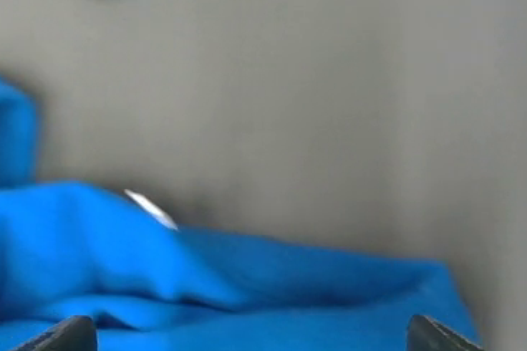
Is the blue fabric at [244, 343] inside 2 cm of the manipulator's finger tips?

nope

